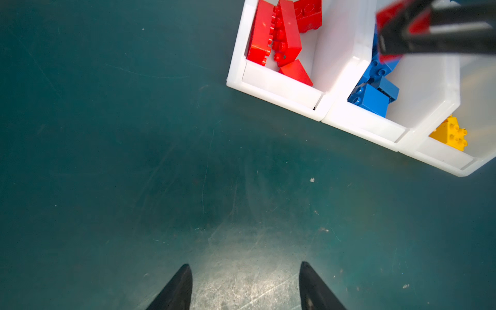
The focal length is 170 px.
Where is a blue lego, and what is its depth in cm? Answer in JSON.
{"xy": [385, 86], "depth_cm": 22.7}
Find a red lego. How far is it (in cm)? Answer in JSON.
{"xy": [262, 28], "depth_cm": 19.6}
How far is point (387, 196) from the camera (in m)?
0.246
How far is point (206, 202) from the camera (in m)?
0.190
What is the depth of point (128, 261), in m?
0.166
